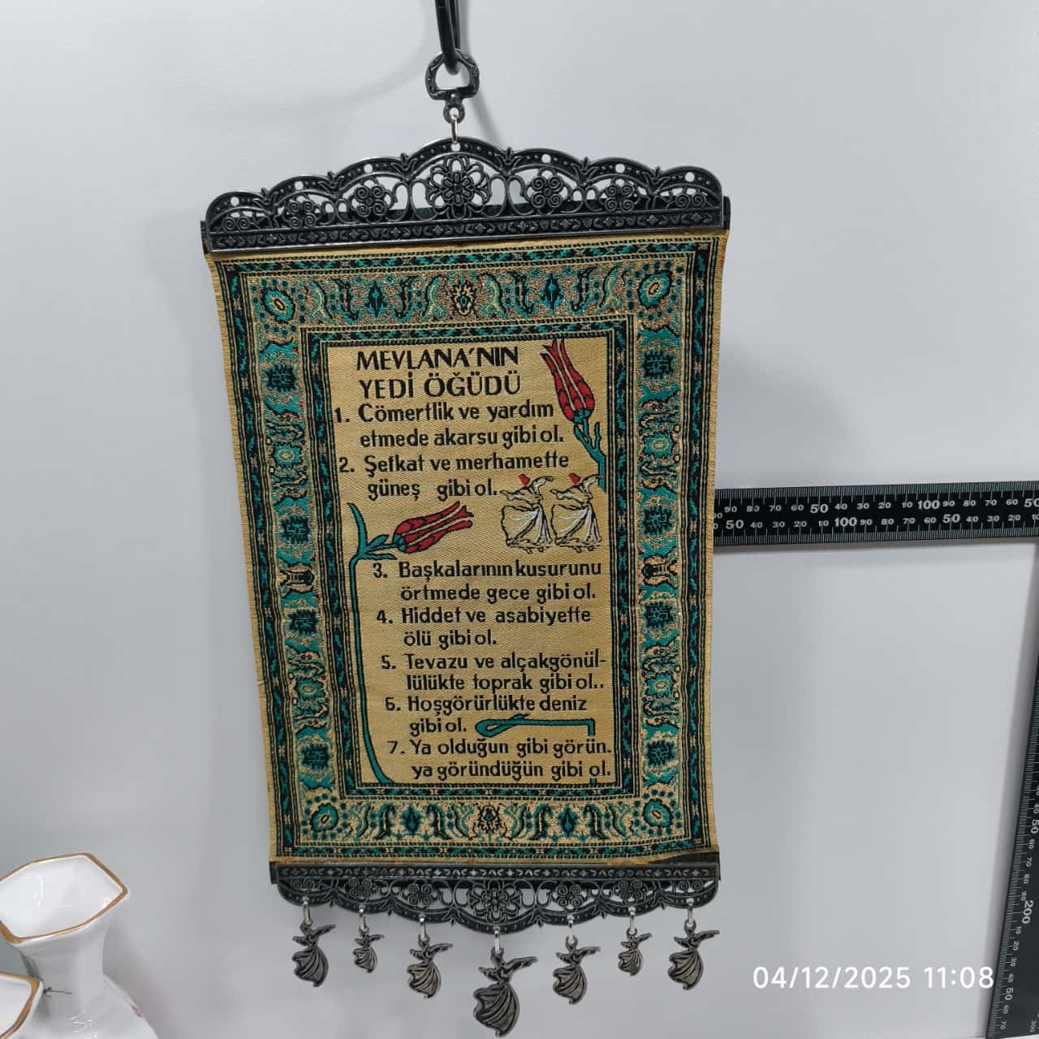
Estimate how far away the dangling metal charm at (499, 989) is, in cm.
39.0
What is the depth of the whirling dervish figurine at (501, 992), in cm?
39.0
